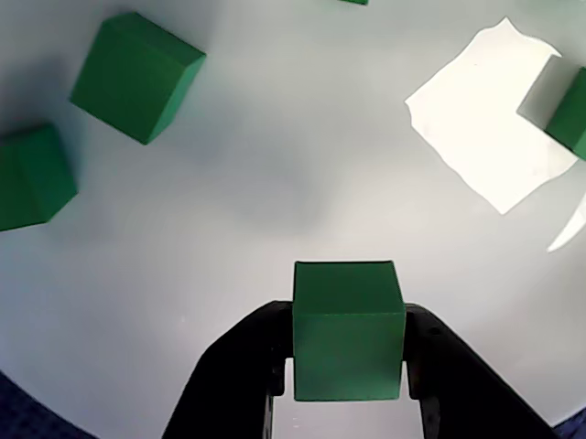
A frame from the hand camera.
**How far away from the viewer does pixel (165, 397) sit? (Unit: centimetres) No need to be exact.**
17 centimetres

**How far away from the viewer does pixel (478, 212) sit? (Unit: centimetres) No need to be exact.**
15 centimetres

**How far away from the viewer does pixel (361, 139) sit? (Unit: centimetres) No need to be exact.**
14 centimetres

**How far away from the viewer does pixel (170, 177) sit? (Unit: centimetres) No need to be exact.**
15 centimetres

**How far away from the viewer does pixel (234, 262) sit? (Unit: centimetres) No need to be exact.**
16 centimetres

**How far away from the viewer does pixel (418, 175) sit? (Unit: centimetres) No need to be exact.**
15 centimetres

